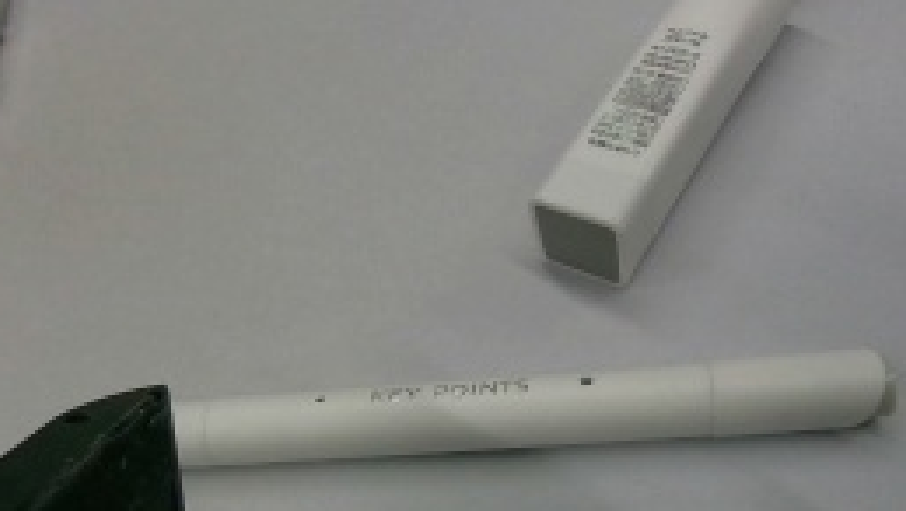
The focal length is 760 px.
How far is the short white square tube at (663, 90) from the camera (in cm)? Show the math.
True span ≈ 2.3 cm
Endpoints: (624, 67), (720, 125)
Apparent span = √((720 - 624)² + (125 - 67)²) = 112 px
Depth = focal length · true span / apparent span = 760 · 2.3 / 112 = 15.6 cm
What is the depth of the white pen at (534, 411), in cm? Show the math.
True span ≈ 1.1 cm
Endpoints: (532, 380), (537, 447)
Apparent span = √((537 - 532)² + (447 - 380)²) = 67 px
Depth = focal length · true span / apparent span = 760 · 1.1 / 67 = 12.5 cm
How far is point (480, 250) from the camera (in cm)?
16.3
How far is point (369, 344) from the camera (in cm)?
15.6
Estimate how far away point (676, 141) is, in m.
0.143
